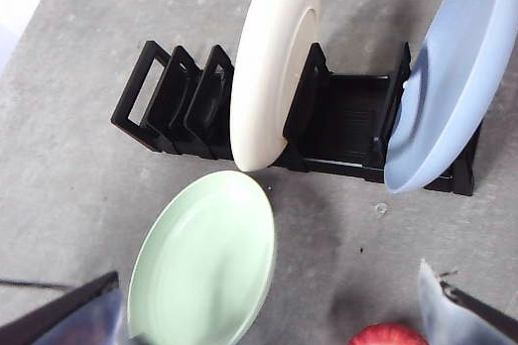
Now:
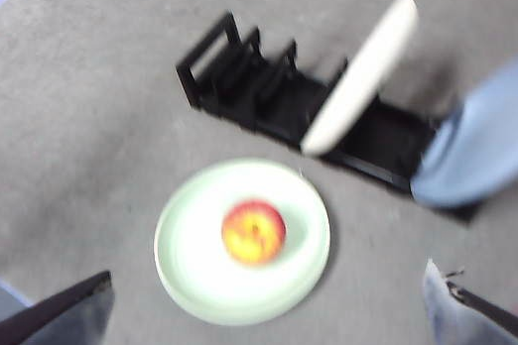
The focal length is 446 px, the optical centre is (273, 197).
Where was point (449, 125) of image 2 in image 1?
[416, 78]
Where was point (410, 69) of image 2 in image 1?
[364, 21]
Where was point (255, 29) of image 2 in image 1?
[178, 48]
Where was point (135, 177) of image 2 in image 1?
[116, 244]
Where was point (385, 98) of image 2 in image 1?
[339, 68]
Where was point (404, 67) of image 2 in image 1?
[357, 21]
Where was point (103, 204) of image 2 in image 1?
hidden
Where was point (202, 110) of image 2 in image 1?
[162, 151]
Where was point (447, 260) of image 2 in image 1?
[452, 245]
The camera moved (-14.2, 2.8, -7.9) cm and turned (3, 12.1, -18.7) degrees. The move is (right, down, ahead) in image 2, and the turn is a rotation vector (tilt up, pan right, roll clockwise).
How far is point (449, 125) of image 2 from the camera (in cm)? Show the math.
In image 1: (416, 78)
Lens distortion: small
With the camera's turn undone = (416, 78) rotated by (-3, -12.1, 18.7) degrees = (343, 142)
Parallax in x = 343 − 449 = -106 px
Pixels from centre = 343 − 273 = 70 px
Depth = (focal length × move right − pixels from centre × move ahead) ÷ parallax = (446 × (-14.2) − 70 × (-7.9)) ÷ (-106) = (-6333.2 − (-553)) ÷ (-106) = -5780.2 ÷ (-106) = 54.5 cm
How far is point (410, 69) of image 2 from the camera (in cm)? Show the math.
In image 1: (364, 21)
Lens distortion: small
With the camera's turn undone = (364, 21) rotated by (-3, -12.1, 18.7) degrees = (315, 74)
Parallax in x = 315 − 410 = -95 px
Pixels from centre = 315 − 273 = 42 px
Depth = (focal length × move right − pixels from centre × move ahead) ÷ parallax = (446 × (-14.2) − 42 × (-7.9)) ÷ (-95) = (-6333.2 − (-331.8)) ÷ (-95) = -6001.4 ÷ (-95) = 63.2 cm
